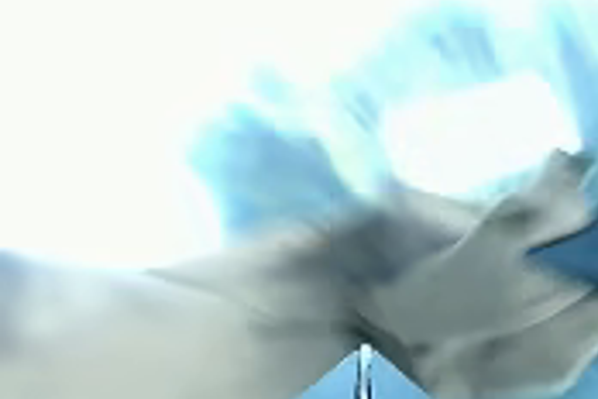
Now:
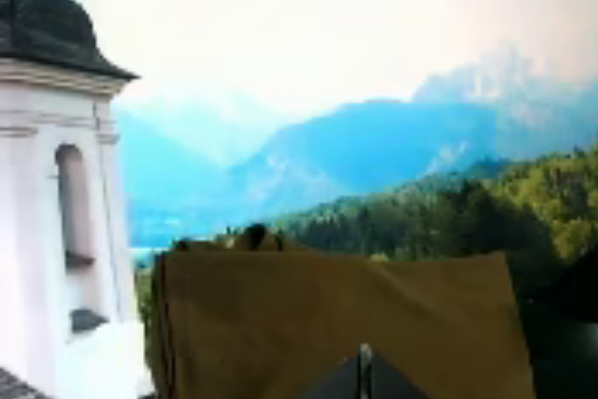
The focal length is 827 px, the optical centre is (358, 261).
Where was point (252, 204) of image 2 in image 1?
out of view
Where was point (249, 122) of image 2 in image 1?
out of view
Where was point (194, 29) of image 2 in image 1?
out of view
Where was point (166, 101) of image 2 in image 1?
out of view
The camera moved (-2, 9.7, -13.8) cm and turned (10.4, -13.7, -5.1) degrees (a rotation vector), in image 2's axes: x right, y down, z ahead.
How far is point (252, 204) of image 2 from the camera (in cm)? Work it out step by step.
Match in image 1: out of view, so can't triangulate
Estimated depth ≈ 71.3 cm
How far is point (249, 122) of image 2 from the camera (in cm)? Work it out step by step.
Match in image 1: out of view, so can't triangulate
Estimated depth ≈ 74.0 cm
